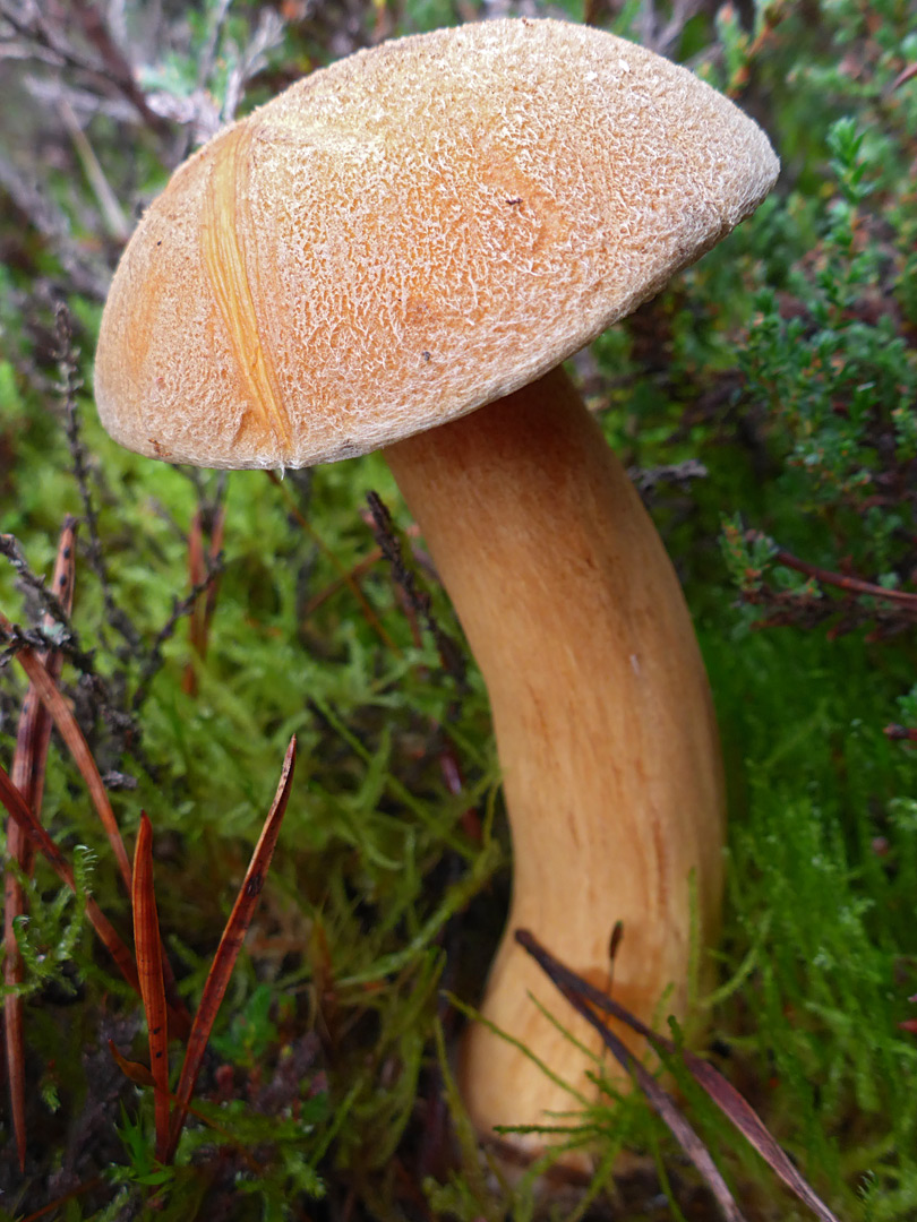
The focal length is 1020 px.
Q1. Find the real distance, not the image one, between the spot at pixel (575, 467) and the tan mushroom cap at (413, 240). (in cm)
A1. It's about 3.8 centimetres.

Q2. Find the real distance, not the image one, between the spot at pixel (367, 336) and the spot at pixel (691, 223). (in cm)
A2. It's about 3.3 centimetres.

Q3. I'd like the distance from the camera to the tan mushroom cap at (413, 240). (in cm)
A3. It's roughly 9.8 centimetres from the lens.

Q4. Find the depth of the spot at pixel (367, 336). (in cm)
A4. The depth is 9.8 centimetres.

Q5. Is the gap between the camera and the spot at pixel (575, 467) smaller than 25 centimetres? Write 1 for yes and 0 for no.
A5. 1

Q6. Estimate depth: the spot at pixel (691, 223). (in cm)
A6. Close to 9.8 centimetres.

